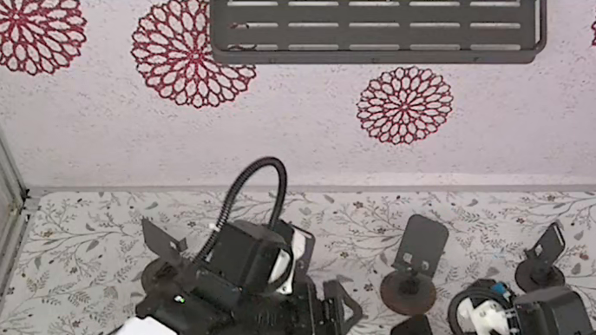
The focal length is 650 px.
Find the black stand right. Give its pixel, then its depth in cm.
(552, 241), 103.5 cm
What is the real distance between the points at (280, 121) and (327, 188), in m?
0.170
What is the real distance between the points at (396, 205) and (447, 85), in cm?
23.7
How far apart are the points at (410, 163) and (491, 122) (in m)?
0.166
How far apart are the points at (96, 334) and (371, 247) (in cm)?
49.2
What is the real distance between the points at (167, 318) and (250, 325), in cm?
11.4
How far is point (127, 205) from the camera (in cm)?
122.4
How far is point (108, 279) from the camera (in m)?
1.110
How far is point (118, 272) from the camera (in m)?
1.118
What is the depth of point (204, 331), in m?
0.574
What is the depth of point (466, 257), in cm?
114.4
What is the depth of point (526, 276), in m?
1.115
